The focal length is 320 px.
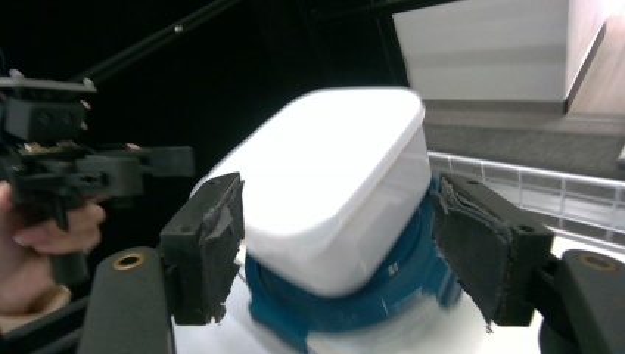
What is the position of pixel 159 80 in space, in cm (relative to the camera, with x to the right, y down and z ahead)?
(-53.3, -33.7, 111.9)

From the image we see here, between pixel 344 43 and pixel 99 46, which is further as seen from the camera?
pixel 344 43

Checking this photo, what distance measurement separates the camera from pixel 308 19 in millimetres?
1411

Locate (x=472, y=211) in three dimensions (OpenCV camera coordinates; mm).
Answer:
(42, 9, 83)

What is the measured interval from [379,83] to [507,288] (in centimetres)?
155.9

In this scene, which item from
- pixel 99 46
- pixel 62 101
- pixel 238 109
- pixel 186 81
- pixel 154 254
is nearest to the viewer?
pixel 154 254

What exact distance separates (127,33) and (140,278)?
1.21m

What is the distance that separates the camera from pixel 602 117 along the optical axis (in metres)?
1.43

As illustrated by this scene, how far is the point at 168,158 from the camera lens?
26.6 cm

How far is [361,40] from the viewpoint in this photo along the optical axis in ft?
4.74

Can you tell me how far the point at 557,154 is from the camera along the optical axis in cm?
144.3

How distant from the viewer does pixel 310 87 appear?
1.59m

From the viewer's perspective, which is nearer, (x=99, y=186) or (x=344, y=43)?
(x=99, y=186)

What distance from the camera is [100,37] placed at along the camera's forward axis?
976 mm

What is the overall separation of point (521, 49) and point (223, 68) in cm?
130.4

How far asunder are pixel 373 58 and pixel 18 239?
1457mm

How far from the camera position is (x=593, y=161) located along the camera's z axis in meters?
1.34

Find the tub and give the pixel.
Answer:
(332,199)
